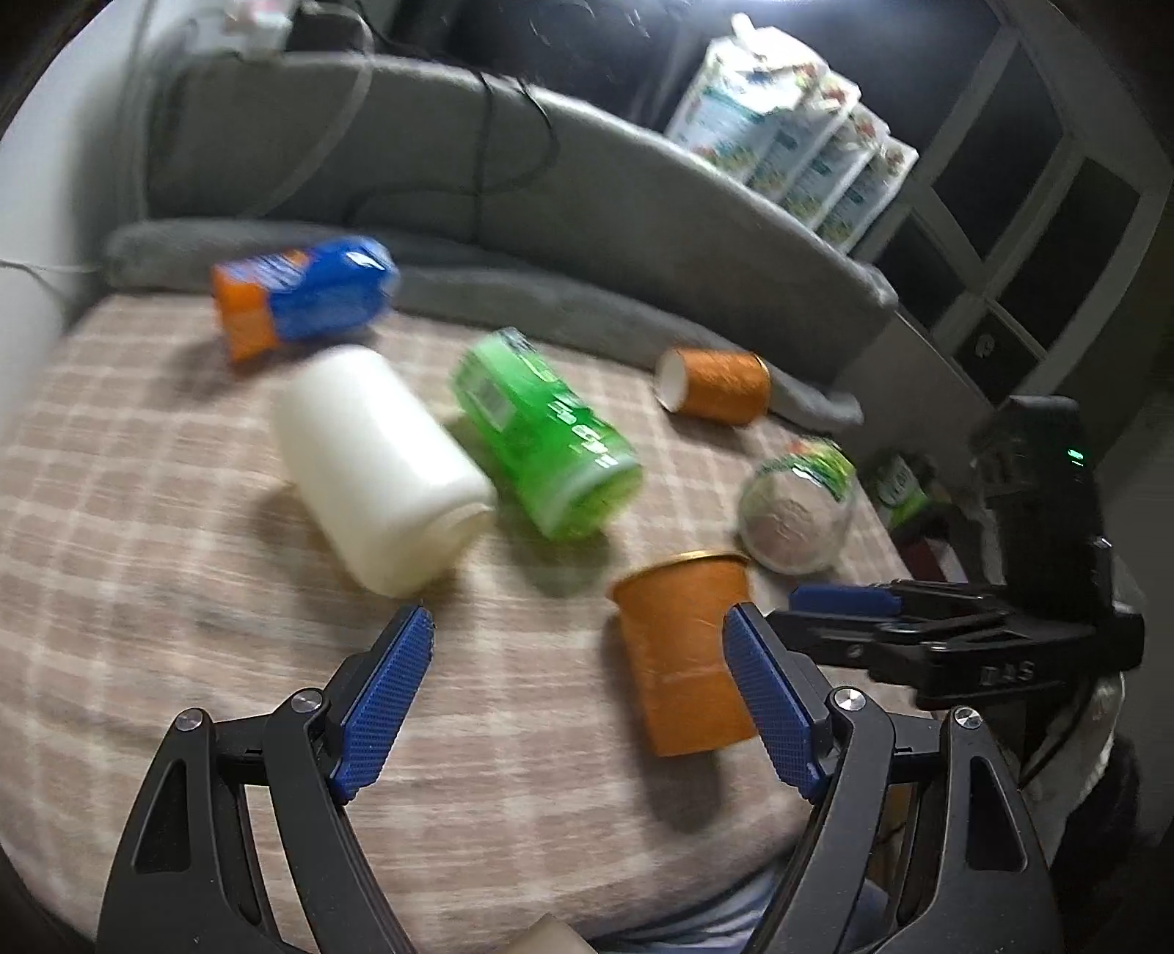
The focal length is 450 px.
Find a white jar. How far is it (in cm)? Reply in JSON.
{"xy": [393, 492], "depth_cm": 15.6}
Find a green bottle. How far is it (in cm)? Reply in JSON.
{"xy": [572, 472], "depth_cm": 21.8}
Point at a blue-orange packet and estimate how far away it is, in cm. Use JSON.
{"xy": [336, 286], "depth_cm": 23.8}
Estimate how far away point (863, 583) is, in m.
0.363
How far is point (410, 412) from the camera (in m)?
0.180
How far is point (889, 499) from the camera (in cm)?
69.6
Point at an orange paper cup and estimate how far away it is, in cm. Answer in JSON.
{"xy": [674, 604], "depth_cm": 18.8}
